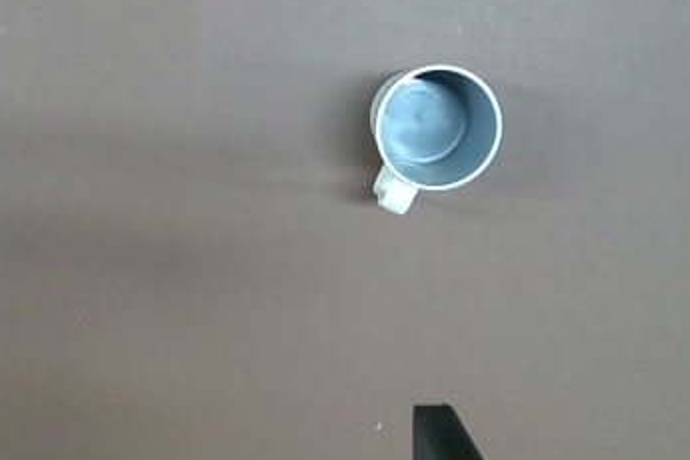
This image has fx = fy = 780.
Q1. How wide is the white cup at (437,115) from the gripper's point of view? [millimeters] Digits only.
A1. 91

